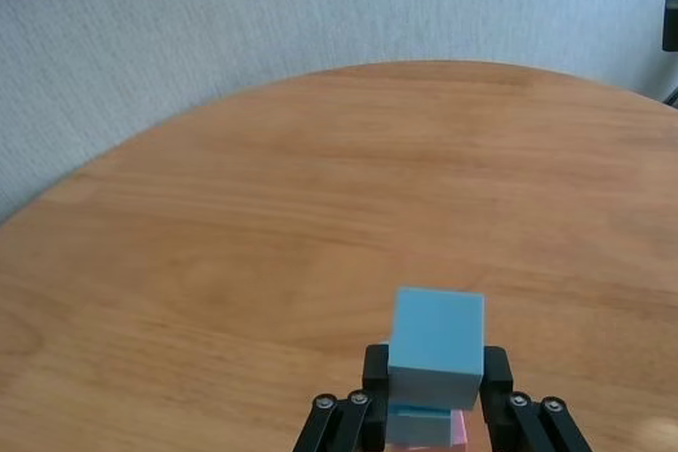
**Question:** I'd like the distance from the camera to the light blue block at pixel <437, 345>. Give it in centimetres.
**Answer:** Close to 16.1 centimetres.

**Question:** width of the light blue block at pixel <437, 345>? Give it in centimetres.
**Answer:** Just about 2.9 centimetres.

